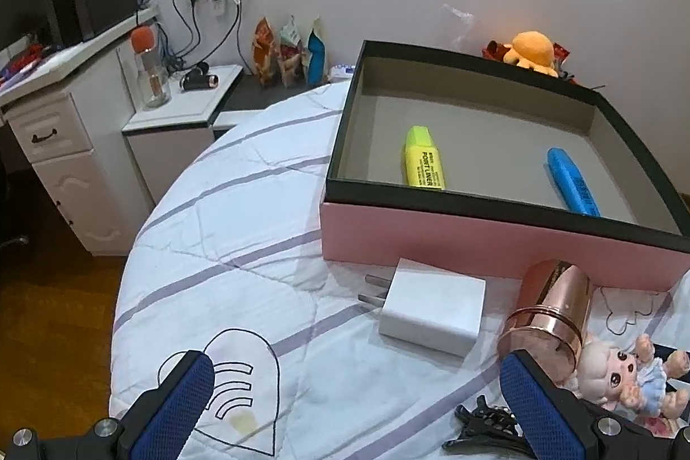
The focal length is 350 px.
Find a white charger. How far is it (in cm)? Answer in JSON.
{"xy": [433, 308], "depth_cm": 16.7}
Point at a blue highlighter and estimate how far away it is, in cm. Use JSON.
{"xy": [573, 181], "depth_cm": 24.1}
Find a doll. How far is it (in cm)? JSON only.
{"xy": [621, 373], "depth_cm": 13.2}
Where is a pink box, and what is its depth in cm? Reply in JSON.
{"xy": [475, 243], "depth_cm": 18.4}
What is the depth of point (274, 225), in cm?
22.0
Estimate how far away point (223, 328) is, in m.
0.17
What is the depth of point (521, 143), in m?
0.30
